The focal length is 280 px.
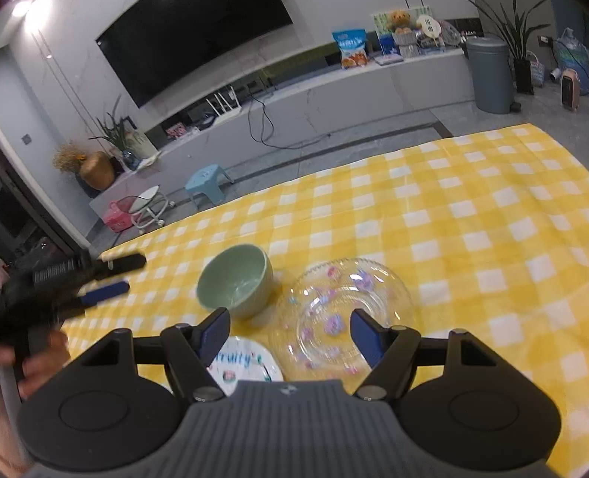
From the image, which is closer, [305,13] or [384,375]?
[384,375]

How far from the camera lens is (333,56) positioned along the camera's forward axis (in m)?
1.43

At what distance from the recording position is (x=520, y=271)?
0.701 ft

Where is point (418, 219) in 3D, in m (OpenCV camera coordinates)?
(0.153, -0.025, 0.322)

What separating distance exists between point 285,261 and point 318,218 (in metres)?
0.08

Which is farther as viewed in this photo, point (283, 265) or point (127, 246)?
point (127, 246)

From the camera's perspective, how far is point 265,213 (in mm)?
463

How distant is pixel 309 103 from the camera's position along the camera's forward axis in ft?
4.69

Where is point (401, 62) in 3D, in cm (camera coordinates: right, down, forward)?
(57.9, -95.9, 121.0)

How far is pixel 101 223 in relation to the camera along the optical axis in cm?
227.7

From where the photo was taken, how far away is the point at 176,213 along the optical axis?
1.64 metres

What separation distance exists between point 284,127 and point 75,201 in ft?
7.04

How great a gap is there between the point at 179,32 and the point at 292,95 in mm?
836

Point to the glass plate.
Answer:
(343, 313)

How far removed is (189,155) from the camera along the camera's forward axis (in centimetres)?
170.2

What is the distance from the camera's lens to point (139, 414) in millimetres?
43

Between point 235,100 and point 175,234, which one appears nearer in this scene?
point 175,234

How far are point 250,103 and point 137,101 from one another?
0.84 metres
